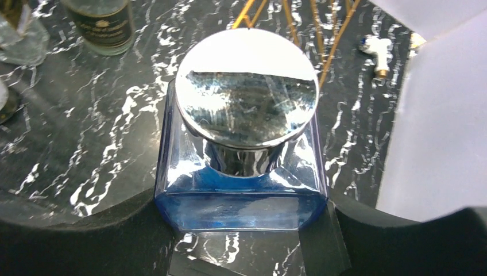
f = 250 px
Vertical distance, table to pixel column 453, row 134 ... 11.2 centimeters
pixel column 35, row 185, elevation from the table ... 0.0 centimeters
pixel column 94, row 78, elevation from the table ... 0.0 centimeters
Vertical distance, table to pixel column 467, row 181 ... 14.3 centimeters
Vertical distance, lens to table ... 43.0 centimeters
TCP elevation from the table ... 28.7 centimeters
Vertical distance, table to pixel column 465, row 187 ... 14.1 centimeters
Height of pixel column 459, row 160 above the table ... 12.7 centimeters
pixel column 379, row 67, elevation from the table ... 1.6 centimeters
